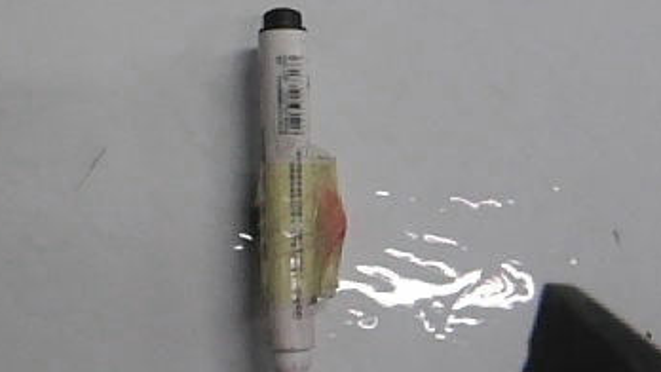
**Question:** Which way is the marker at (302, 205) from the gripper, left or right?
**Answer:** right

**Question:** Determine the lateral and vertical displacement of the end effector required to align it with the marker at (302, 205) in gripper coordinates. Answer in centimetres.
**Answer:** right: 2.0 and down: 6.6

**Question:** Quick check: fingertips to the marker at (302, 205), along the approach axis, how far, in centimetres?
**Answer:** 15.9

